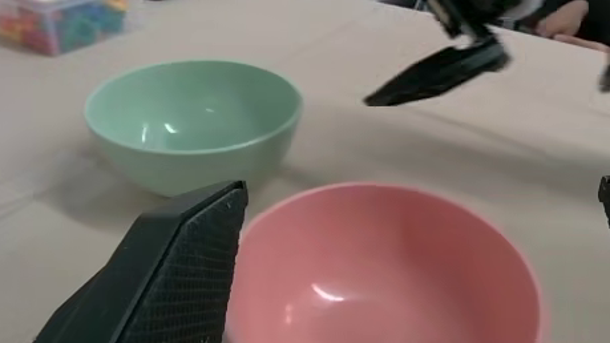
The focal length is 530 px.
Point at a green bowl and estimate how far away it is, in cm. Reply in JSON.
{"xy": [189, 117], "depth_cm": 40.0}
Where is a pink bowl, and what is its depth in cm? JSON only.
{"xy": [383, 309], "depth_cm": 27.6}
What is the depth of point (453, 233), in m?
0.28
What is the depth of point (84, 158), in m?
0.37
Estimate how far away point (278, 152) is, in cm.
32.8
